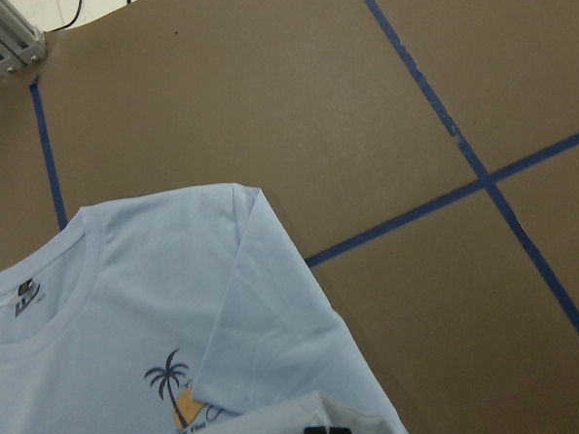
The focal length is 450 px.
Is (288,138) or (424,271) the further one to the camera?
(288,138)

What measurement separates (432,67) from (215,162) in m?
0.243

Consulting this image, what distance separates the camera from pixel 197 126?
0.485 metres

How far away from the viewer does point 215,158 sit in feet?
1.535

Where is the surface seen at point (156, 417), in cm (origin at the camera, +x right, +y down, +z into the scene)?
(-11.4, 17.2, 38.8)

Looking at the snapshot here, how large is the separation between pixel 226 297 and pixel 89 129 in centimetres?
26.0

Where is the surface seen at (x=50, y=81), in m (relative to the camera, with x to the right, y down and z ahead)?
(-0.291, -0.165, 0.544)

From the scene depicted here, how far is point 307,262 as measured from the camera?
41.4 cm

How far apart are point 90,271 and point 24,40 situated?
0.293 m

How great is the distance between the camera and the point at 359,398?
36.8 cm

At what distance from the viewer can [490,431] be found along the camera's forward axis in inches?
13.55

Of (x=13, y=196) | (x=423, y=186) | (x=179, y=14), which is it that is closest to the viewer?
(x=423, y=186)

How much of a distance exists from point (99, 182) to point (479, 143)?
15.29 inches

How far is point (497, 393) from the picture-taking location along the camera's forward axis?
1.155 ft

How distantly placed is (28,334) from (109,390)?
106 millimetres

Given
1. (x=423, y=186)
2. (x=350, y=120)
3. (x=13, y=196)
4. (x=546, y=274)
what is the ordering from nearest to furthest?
1. (x=546, y=274)
2. (x=423, y=186)
3. (x=350, y=120)
4. (x=13, y=196)

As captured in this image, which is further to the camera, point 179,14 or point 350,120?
point 179,14

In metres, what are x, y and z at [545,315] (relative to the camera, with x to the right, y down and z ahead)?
(0.207, 0.080, 0.364)

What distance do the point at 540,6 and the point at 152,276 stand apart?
0.480 m

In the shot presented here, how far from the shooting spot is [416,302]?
0.385 metres

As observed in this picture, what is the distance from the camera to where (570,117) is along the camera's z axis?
41.5cm

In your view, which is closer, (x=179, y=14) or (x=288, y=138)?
(x=288, y=138)

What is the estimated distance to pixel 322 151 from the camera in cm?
44.9
